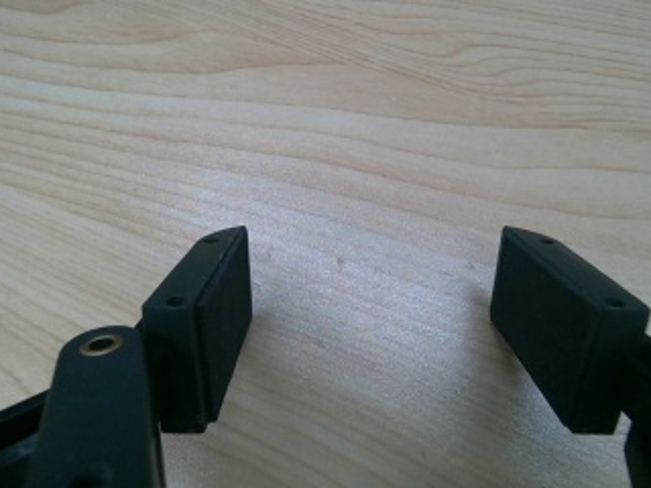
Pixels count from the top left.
1. How far away from the viewer does the point at (x=318, y=137) sit? Measure in metres.
0.135m
2. Compute the norm of the vector from the point at (x=45, y=265) to the point at (x=318, y=137). Measure in metres.
0.083m
3. Is the point at (x=45, y=265) more in the foreground than the point at (x=631, y=74)?
yep
